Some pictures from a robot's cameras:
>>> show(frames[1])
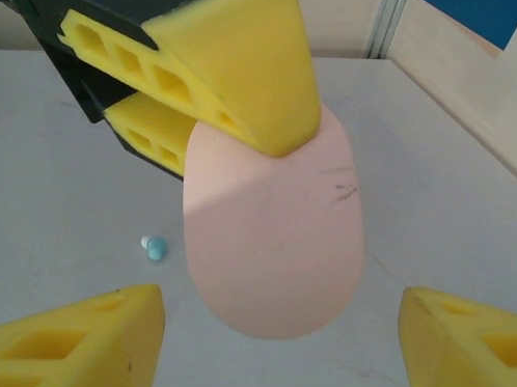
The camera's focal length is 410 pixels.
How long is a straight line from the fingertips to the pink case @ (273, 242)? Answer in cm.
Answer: 1.9
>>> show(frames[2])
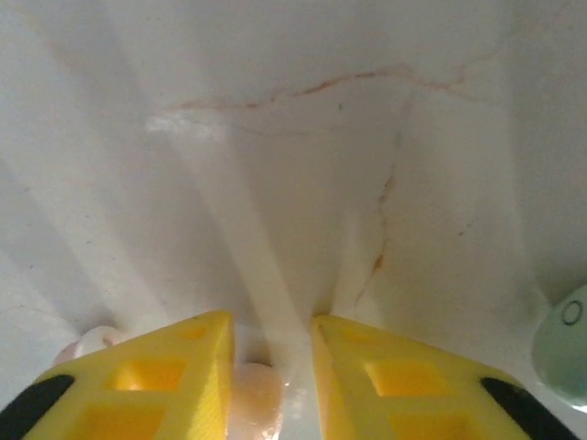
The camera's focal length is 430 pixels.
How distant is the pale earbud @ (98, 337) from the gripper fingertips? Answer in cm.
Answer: 4.8
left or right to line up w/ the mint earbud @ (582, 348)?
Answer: right
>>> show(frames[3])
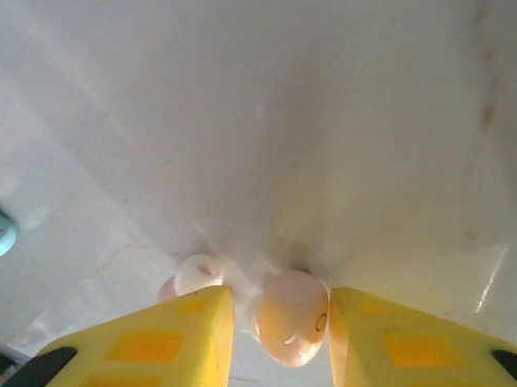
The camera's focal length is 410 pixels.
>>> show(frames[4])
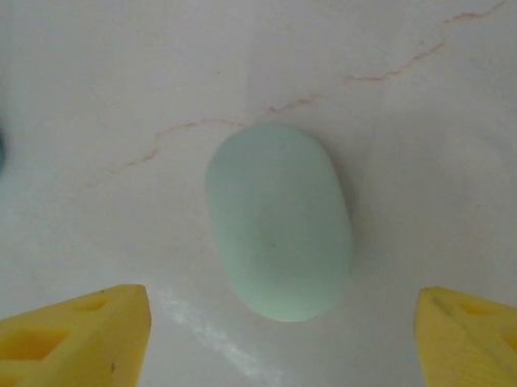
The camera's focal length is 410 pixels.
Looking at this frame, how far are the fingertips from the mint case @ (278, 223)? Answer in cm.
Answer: 2.8
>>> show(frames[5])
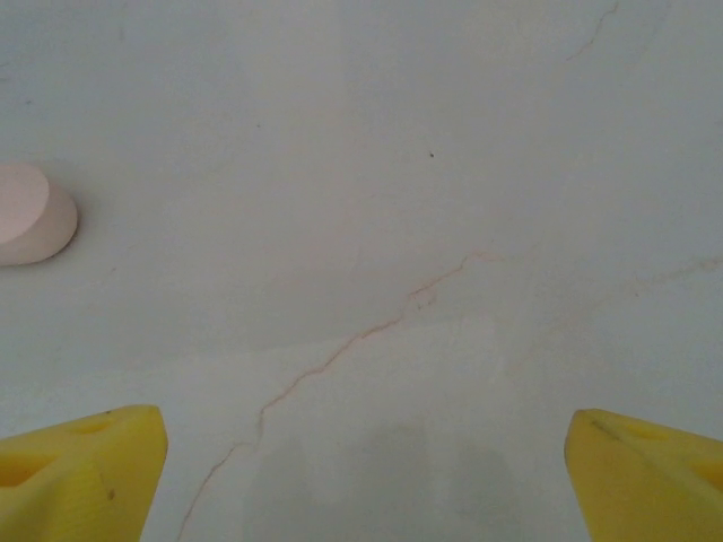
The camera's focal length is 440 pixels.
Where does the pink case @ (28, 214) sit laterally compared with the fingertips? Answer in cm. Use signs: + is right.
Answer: -13.4
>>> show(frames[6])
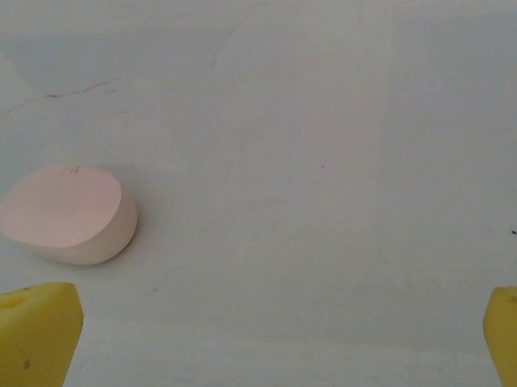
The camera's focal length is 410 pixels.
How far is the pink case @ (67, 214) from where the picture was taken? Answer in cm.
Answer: 17.1
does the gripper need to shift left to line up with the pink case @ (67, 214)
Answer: Yep
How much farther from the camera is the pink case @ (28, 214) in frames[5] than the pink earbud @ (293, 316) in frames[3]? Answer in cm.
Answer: 8.8
